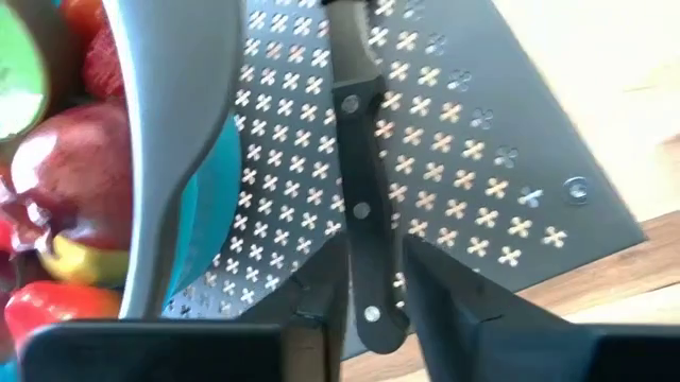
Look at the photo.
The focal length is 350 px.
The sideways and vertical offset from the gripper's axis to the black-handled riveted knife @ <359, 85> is 0.4 centimeters to the left and 5.0 centimeters up.
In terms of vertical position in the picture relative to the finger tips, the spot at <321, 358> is further down.
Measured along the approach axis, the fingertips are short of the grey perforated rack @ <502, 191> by 1.7 centimeters.
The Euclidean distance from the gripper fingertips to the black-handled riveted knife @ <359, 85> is 6.2 centimeters.
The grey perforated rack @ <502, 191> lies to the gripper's right.
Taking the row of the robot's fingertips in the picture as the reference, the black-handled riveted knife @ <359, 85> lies above it.
